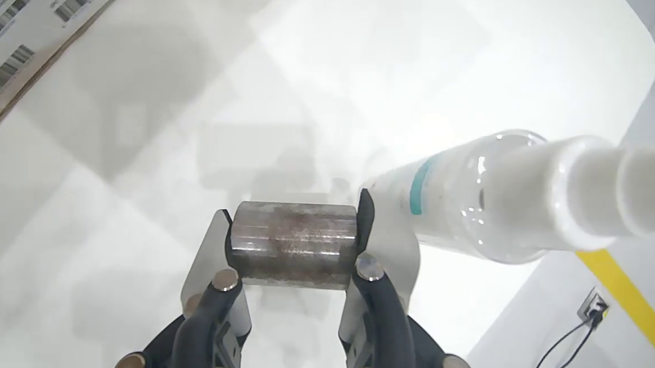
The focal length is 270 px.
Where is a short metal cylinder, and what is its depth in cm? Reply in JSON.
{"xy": [304, 245], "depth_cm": 9.8}
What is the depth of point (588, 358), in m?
0.837
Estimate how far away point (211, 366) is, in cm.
6.2
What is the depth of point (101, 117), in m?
0.157
